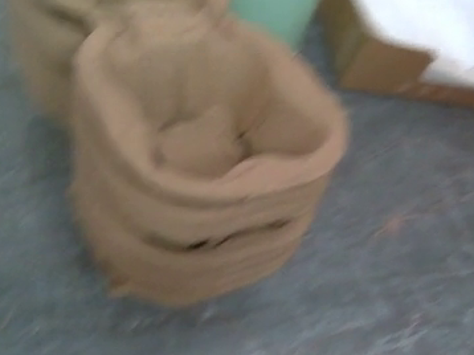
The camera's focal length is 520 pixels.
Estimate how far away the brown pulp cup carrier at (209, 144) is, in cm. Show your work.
Physical size ~ 13.7 cm
Edge pixels: (207, 296), (212, 17)
Apparent size = sqrt((212 - 207)**2 + (296 - 17)**2) = 279 px
Distance from the camera = focal length * physical size / apparent size = 520 * 13.7 / 279 = 25.5 cm
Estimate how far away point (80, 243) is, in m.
0.303
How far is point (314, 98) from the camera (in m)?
0.242
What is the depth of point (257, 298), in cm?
32.3
